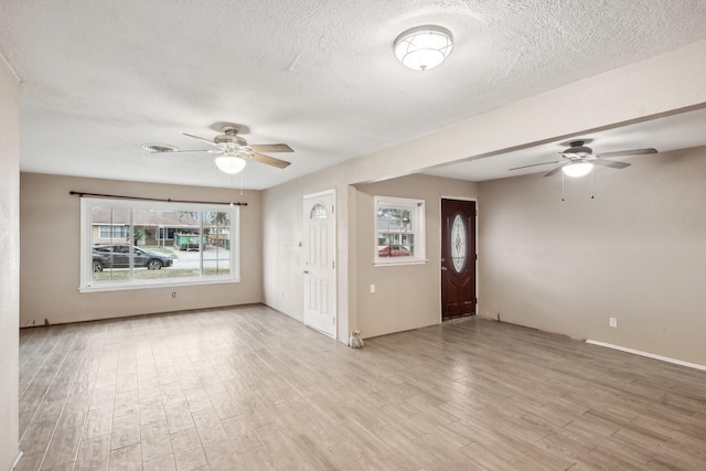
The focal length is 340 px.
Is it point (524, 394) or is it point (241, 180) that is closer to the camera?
point (524, 394)

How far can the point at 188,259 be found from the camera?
274 inches

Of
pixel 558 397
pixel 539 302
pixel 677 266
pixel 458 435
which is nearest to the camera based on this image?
pixel 458 435

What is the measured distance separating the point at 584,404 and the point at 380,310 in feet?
8.89

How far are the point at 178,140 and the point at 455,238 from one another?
183 inches

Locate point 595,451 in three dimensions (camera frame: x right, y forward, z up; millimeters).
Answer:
(1693, 2377, -1512)

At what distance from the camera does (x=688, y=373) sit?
3.75 m

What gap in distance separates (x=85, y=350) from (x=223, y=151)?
3.44 m

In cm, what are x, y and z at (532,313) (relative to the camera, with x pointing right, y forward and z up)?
(294, 558, -129)

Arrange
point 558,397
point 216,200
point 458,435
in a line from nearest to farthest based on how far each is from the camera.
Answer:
point 458,435
point 558,397
point 216,200

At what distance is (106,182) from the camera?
607cm

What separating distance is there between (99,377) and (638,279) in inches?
257

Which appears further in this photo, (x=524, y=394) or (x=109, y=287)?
(x=109, y=287)

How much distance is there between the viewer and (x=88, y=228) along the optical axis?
234 inches

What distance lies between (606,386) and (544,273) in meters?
2.29

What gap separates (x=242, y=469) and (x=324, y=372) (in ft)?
5.35

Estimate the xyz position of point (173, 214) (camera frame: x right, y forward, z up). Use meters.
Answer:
(-3.59, 6.80, 0.42)

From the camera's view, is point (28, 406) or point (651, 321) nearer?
point (28, 406)

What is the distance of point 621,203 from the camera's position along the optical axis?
15.0ft

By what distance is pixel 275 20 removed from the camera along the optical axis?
1.64m

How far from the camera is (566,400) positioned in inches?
122

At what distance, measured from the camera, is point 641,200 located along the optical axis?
173 inches

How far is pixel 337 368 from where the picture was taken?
12.7 ft
